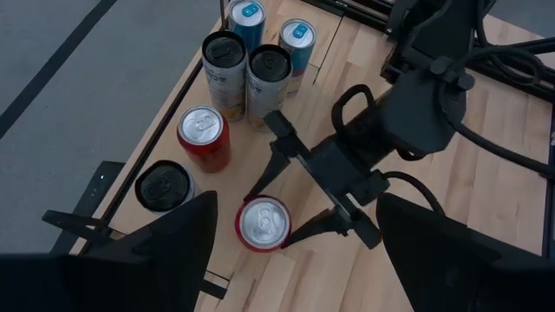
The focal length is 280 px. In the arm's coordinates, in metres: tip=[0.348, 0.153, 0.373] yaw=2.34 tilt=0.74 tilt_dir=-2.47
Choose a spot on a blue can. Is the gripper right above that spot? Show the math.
Blue can: pixel (247, 16)
Spot straight below the gripper: (265, 258)
Gap right in the picture ≈ -0.040 m
Gap up in the picture ≈ 0.308 m
Picture right, in the arm's axes = (cos(yaw), sin(yaw)) = (cos(2.34), sin(2.34)) = (-0.696, 0.718)
Picture up, in the arm's axes = (-sin(yaw), cos(yaw)) = (-0.718, -0.696)
Move = gap right × picture right + gap up × picture up = -0.040 × (-0.696, 0.718) + 0.308 × (-0.718, -0.696) = (-0.193, -0.243) m
Target = tip + move = (0.348, 0.153) + (-0.193, -0.243) = (0.155, -0.090) m
Length of the move = √((-0.193)² + (-0.243)²) = 0.310 m
Lined up (within 0.02 m)? 0.310 ≥ 0.02, so no
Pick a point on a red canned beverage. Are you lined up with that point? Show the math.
Red canned beverage: pixel (263, 219)
Spot straight below the gripper: (265, 258)
Gap right in the picture ≈ -0.010 m
Gap up in the picture ≈ 0.031 m
Picture right, in the arm's axes = (cos(yaw), sin(yaw)) = (cos(2.34), sin(2.34)) = (-0.696, 0.718)
Picture up, in the arm's axes = (-sin(yaw), cos(yaw)) = (-0.718, -0.696)
Move = gap right × picture right + gap up × picture up = -0.010 × (-0.696, 0.718) + 0.031 × (-0.718, -0.696) = (-0.015, -0.029) m
Target = tip + move = (0.348, 0.153) + (-0.015, -0.029) = (0.333, 0.124) m
Length of the move = √((-0.015)² + (-0.029)²) = 0.033 m
Lined up (within 0.02 m)? 0.033 ≥ 0.02, so no
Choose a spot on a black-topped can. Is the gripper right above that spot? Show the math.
Black-topped can: pixel (269, 72)
Spot straight below the gripper: (265, 258)
Gap right in the picture ≈ -0.008 m
Gap up in the picture ≈ 0.206 m
Picture right, in the arm's axes = (cos(yaw), sin(yaw)) = (cos(2.34), sin(2.34)) = (-0.696, 0.718)
Picture up, in the arm's axes = (-sin(yaw), cos(yaw)) = (-0.718, -0.696)
Move = gap right × picture right + gap up × picture up = -0.008 × (-0.696, 0.718) + 0.206 × (-0.718, -0.696) = (-0.142, -0.149) m
Target = tip + move = (0.348, 0.153) + (-0.142, -0.149) = (0.206, 0.004) m
Length of the move = √((-0.142)² + (-0.149)²) = 0.206 m
Lined up (within 0.02 m)? 0.206 ≥ 0.02, so no
